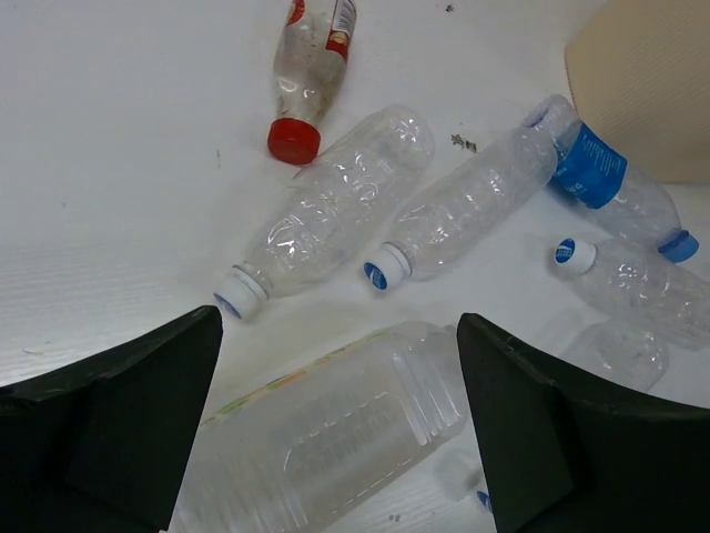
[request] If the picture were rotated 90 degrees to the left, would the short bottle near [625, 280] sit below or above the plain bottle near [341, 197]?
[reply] Above
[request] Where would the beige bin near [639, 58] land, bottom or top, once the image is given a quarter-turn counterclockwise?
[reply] Top
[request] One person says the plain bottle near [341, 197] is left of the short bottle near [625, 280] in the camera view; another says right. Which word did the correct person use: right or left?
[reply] Left
